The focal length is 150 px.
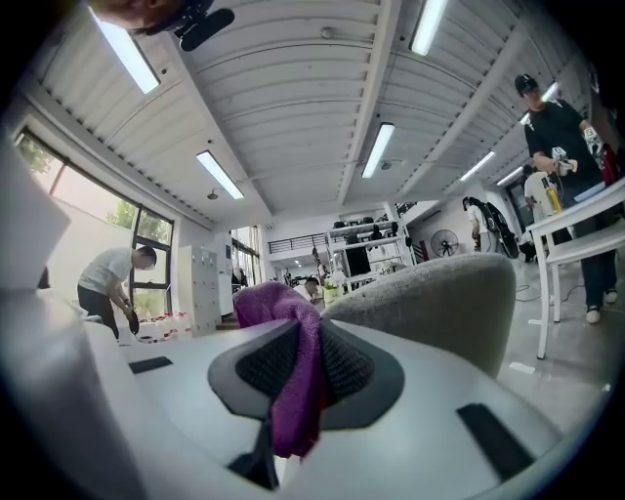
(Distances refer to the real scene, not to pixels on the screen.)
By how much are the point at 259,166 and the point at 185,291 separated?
2.95 meters

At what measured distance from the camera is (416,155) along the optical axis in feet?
8.53

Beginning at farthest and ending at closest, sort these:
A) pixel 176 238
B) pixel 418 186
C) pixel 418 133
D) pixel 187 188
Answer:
pixel 418 186 → pixel 176 238 → pixel 187 188 → pixel 418 133

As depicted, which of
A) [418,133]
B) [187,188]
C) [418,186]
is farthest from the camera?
[418,186]

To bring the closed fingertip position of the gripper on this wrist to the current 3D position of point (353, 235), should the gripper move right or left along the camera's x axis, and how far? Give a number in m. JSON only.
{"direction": "right", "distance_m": 0.987}

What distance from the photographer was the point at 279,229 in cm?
499.8

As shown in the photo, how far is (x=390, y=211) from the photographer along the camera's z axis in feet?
13.09

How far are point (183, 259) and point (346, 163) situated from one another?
154.24 inches

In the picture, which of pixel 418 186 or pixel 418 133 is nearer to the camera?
pixel 418 133

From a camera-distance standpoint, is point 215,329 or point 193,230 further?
point 193,230

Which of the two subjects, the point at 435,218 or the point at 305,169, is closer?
the point at 305,169

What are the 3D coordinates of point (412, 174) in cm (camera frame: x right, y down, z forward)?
(268.5, -198.2, 327.9)

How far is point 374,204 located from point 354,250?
239.1 cm

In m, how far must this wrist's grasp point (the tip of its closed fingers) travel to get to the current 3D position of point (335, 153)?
3.03

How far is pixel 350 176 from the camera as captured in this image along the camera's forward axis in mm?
2915

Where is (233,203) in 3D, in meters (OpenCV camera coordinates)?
(-1.996, -1.135, 3.425)

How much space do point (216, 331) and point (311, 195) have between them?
4103 mm

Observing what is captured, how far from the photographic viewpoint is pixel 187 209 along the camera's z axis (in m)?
2.96

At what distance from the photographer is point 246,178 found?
2.43 metres

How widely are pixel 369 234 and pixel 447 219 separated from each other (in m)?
2.98

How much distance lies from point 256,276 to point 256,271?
6.45 inches

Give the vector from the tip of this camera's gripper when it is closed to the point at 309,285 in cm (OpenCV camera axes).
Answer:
(-4.6, 54.6, 221.1)

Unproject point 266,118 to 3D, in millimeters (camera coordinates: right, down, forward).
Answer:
(-634, -1779, 1595)

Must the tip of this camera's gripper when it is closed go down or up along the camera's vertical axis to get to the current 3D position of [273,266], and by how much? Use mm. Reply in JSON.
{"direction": "down", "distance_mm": 578}

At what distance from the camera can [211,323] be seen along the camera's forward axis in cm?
276.0

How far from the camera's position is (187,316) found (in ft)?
6.88

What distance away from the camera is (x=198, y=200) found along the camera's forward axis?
9.567ft
